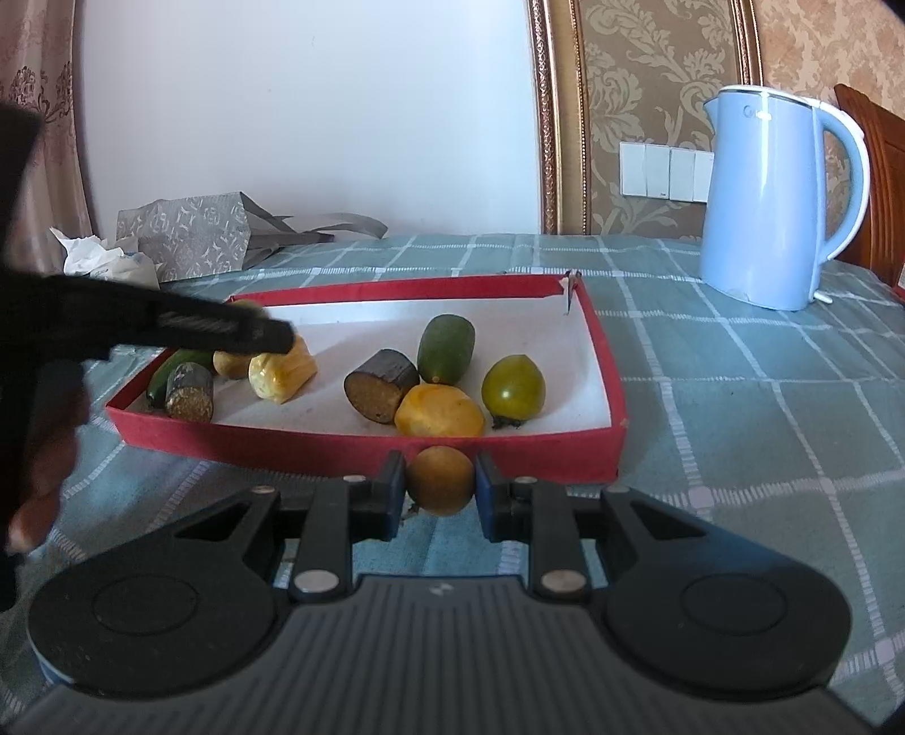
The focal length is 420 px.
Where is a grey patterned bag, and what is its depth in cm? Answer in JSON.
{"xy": [187, 235], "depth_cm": 55.0}
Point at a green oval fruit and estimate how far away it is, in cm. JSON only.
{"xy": [445, 348], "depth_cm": 24.5}
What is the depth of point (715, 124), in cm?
34.8
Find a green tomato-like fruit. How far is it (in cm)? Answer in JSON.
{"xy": [513, 388], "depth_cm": 21.9}
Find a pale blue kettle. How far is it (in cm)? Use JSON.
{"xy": [775, 198], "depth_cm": 30.5}
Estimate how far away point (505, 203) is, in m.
0.747
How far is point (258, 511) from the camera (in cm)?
7.6
